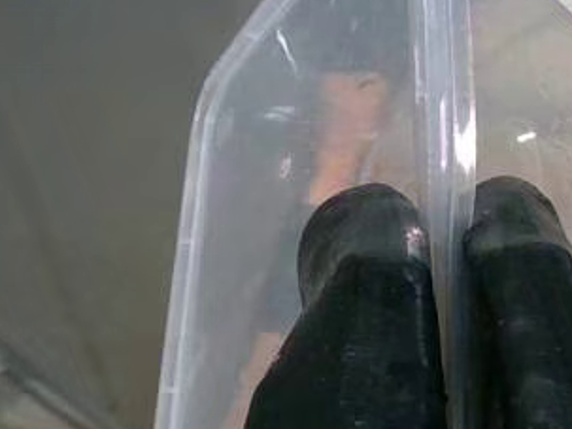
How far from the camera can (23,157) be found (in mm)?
482

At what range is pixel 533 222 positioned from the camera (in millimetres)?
81

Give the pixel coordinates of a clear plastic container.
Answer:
[389,163]

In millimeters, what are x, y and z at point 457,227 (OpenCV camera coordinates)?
(19, 2, 85)

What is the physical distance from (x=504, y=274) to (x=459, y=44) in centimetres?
3.8

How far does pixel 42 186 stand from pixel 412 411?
46.8 cm

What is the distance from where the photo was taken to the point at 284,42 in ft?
0.502

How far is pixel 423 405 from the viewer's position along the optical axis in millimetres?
61

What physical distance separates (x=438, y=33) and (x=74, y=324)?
488mm

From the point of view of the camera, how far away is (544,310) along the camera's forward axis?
0.064m

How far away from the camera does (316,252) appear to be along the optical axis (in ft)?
0.288

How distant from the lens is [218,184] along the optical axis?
0.536 ft

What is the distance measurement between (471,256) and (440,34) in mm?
32

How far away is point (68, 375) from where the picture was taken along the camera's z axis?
0.550 meters

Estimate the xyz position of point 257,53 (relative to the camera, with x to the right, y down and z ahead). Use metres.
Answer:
(-0.006, -0.033, 0.158)
